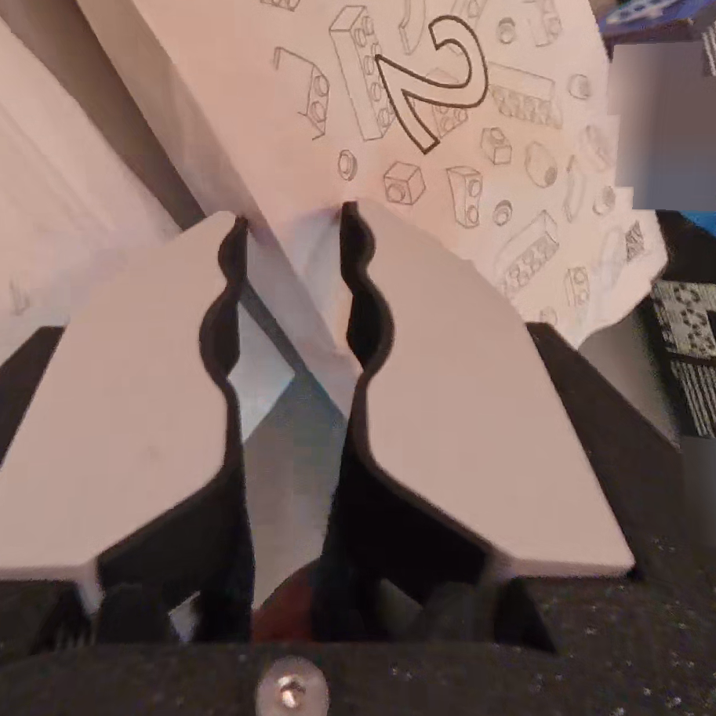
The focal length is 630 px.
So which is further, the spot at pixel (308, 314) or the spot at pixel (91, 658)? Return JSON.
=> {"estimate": "spot at pixel (308, 314)"}
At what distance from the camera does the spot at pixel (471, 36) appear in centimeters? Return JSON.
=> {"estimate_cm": 16.1}
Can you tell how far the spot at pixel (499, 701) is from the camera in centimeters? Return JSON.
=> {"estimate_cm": 5.6}
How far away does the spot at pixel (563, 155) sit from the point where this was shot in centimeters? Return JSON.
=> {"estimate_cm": 18.5}
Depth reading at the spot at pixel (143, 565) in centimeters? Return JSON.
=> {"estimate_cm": 6.8}
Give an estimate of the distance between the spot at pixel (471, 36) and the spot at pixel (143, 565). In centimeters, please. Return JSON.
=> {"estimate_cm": 15.2}
